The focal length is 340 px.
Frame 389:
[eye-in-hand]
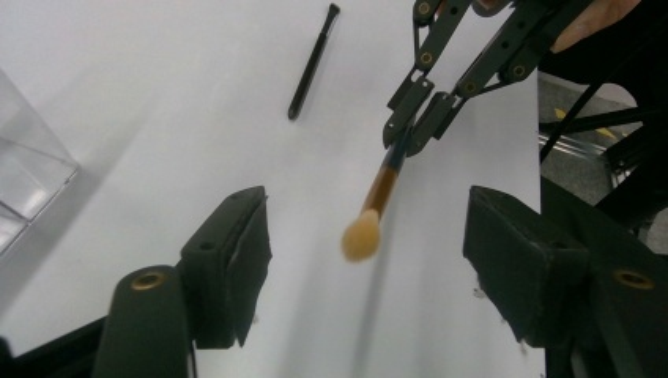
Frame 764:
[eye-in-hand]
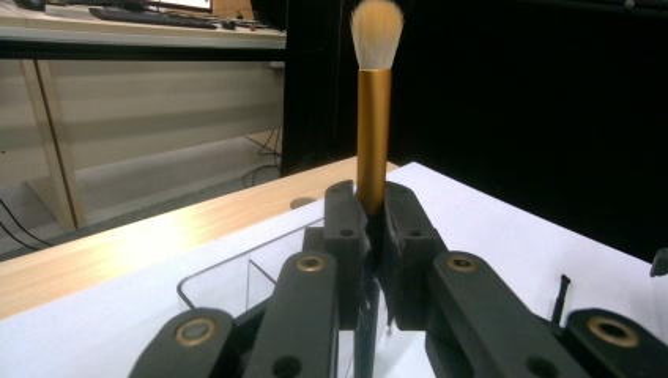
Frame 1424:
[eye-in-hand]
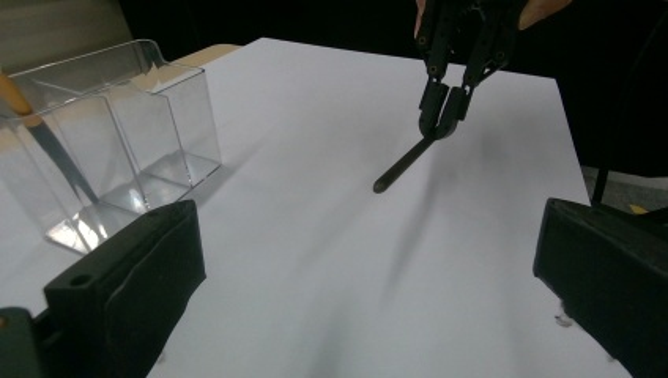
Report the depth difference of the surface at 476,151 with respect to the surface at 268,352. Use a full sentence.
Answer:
The depth of the surface at 476,151 exceeds that of the surface at 268,352 by 168 millimeters.
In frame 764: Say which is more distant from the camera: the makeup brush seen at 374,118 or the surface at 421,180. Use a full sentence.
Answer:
Between the makeup brush seen at 374,118 and the surface at 421,180, the object deeper in the scene is the surface at 421,180.
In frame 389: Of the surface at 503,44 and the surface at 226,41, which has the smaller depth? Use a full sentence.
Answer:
Checking the surface at 503,44 against the surface at 226,41, the one with less depth is the surface at 503,44.
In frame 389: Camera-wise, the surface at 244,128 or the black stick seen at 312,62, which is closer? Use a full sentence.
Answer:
Depth-wise, of the surface at 244,128 and the black stick seen at 312,62, the nearer is the surface at 244,128.
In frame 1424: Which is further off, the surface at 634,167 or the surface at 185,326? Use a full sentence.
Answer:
Out of the surface at 634,167 and the surface at 185,326, the one further from the camera is the surface at 634,167.
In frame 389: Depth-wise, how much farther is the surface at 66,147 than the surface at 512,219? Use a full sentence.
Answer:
Subtracting the depth of the surface at 512,219 from that of the surface at 66,147 gives 135 millimeters.
